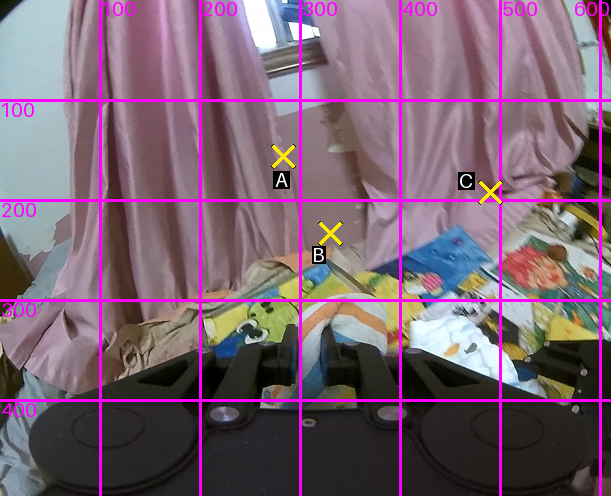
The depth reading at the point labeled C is 74.1 centimetres.
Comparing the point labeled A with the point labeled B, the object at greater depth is the point labeled B.
